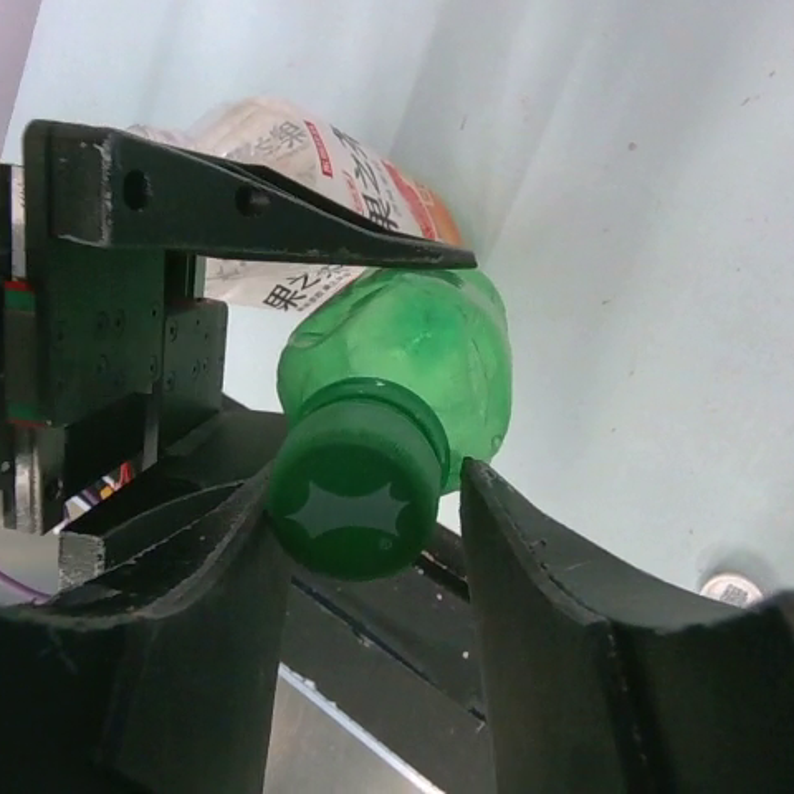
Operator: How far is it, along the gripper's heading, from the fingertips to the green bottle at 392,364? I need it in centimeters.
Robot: The green bottle at 392,364: 2.0 cm.
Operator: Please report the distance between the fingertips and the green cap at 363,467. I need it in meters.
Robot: 0.043 m in a straight line.
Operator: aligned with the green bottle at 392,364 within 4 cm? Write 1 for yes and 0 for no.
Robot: 1
